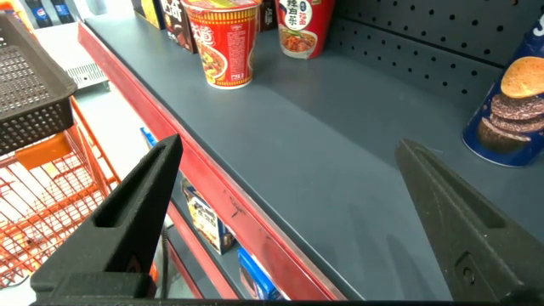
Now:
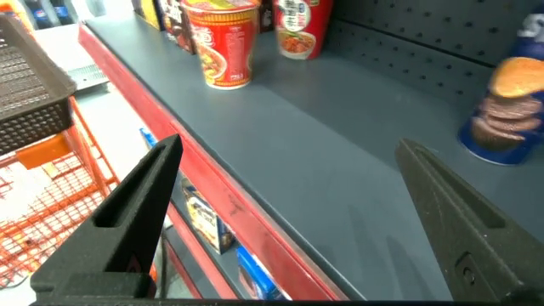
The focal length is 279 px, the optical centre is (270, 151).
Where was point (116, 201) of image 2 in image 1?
on the gripper
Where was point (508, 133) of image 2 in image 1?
[514, 133]
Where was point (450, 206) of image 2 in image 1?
on the gripper
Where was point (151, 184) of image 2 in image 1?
on the gripper
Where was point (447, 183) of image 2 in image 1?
on the gripper
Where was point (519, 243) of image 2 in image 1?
on the gripper
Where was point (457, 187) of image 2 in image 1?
on the gripper
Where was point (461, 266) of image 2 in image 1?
on the gripper
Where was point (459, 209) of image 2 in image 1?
on the gripper
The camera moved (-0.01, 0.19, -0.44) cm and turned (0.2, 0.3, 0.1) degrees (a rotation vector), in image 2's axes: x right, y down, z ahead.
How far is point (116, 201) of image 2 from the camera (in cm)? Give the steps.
Same point in image 1: it moves with the camera, so can't triangulate
Estimated depth ≈ 8.5 cm
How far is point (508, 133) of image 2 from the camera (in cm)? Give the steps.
Same point in image 1: (514, 133)
Lens distortion: small
With the camera's turn undone = (514, 133) rotated by (-0.2, -0.3, -0.1) degrees = (511, 134)
Disparity in x = 511 - 508 = 3 px, too small to triangulate
Estimated depth ≈ 23.4 cm
